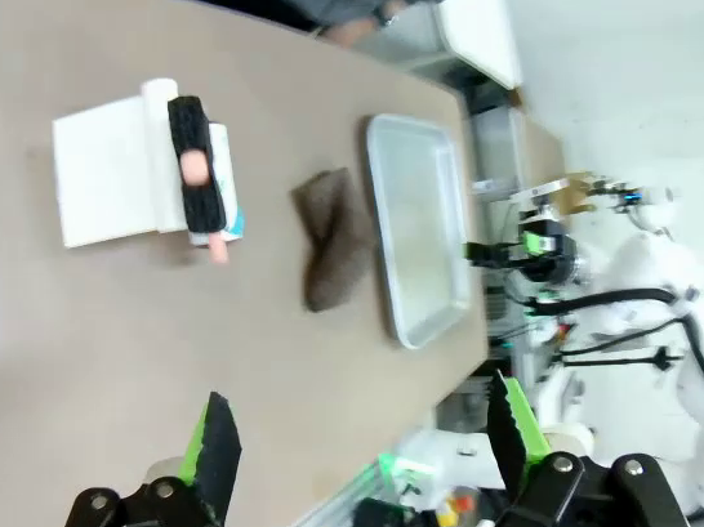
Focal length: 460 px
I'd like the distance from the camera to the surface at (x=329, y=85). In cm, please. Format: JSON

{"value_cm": 61.9}

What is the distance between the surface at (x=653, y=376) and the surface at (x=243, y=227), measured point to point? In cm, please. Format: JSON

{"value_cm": 369.1}

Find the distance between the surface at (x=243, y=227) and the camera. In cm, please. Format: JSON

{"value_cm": 47.8}

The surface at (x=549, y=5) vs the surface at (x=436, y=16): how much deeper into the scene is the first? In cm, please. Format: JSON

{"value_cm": 191.8}

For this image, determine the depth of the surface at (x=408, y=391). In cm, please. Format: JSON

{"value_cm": 73.3}

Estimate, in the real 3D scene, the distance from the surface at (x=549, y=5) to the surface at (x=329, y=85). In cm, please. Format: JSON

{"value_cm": 329.4}

